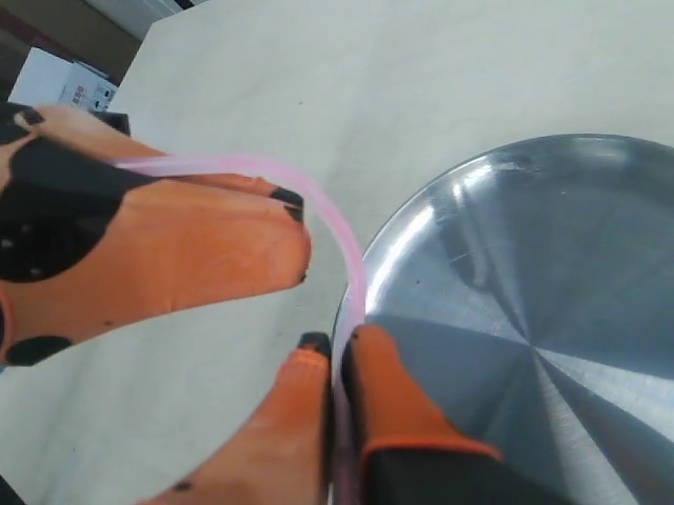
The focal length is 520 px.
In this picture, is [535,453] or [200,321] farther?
[200,321]

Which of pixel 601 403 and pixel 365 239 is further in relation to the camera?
pixel 365 239

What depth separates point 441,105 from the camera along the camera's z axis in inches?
17.69

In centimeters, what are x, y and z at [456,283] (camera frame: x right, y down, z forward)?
(8.4, 3.7, 35.9)

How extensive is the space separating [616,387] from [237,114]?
0.531m

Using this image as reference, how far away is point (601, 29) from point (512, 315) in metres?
0.225

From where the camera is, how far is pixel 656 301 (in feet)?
0.922

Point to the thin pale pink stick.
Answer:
[334, 226]

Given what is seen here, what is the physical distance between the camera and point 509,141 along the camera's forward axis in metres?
0.390

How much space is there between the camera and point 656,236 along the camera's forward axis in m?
0.294

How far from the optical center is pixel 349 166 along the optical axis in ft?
1.605

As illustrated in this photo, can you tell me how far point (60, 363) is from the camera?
0.668 m

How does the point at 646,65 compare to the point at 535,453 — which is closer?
the point at 535,453

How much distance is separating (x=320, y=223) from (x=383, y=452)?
410 mm

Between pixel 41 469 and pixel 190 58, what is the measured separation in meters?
0.613

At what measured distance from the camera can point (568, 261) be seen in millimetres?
319

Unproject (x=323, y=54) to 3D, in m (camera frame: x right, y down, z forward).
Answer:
(-0.013, -0.204, 0.603)

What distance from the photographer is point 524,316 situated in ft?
1.055
